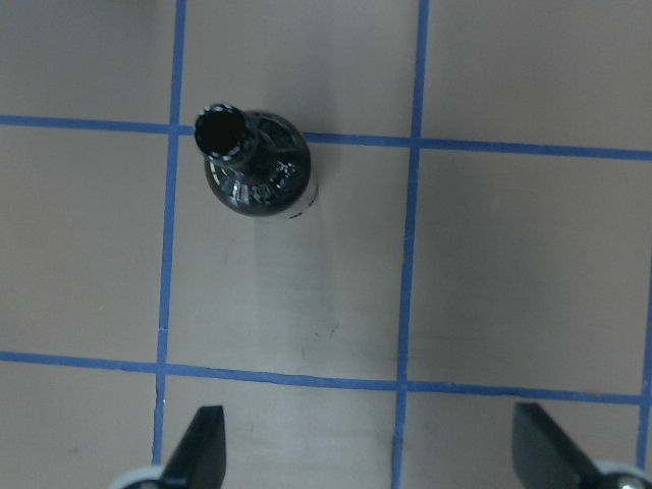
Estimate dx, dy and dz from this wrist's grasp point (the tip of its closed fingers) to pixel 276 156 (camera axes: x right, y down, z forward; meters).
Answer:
(-0.046, -0.113, 0.136)

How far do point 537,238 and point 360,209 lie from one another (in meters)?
0.176

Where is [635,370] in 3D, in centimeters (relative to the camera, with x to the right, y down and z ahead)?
(30.1, 12.5, 46.3)

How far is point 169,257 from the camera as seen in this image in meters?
0.473

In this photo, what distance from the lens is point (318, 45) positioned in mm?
464

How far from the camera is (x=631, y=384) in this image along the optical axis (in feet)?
1.521

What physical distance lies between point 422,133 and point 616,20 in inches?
8.59

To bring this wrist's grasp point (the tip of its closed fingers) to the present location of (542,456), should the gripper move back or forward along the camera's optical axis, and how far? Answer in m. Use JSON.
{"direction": "back", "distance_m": 0.035}

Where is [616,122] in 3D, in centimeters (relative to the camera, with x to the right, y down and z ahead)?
(28.0, -11.8, 45.9)

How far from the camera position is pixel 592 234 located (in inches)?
18.17

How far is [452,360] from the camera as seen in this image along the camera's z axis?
1.534 ft

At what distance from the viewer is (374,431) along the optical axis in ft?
1.545

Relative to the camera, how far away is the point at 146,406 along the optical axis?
47.6cm

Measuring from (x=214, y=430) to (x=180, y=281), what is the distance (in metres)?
0.360

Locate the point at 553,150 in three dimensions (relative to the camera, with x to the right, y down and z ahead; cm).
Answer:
(21.9, -9.1, 46.1)

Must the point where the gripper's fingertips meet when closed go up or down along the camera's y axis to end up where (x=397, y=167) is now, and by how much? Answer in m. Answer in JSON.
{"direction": "up", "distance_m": 0.133}

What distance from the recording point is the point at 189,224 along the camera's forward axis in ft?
1.547

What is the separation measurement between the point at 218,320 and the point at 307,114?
0.223 m

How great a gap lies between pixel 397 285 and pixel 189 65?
301mm

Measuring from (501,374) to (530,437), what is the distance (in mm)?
360

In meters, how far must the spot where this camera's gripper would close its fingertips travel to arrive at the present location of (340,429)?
0.336

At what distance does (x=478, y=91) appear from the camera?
1.514ft
